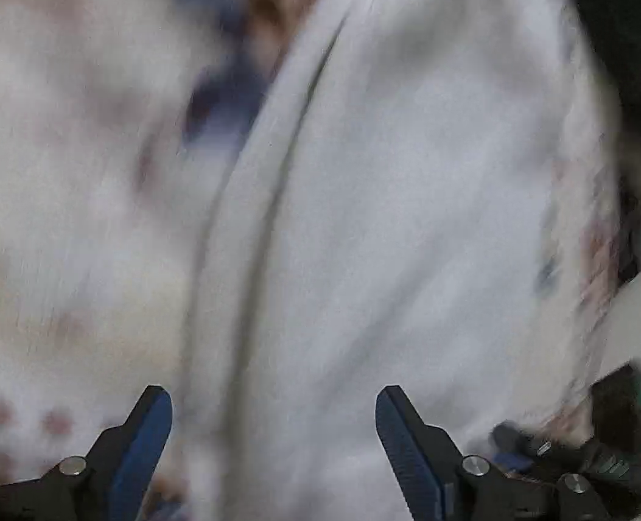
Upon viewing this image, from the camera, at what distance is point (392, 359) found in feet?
0.691

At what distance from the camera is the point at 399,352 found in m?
0.213

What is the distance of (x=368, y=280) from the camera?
0.186 m

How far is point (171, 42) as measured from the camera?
11.9 cm

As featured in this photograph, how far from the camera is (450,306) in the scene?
23.3 cm

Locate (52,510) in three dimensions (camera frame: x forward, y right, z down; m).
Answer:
(0.049, -0.054, 0.052)

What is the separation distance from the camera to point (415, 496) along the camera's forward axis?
3.22 inches

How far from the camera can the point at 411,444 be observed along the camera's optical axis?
0.091 metres

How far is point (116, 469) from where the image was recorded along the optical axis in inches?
2.68

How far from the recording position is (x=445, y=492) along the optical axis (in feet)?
0.235
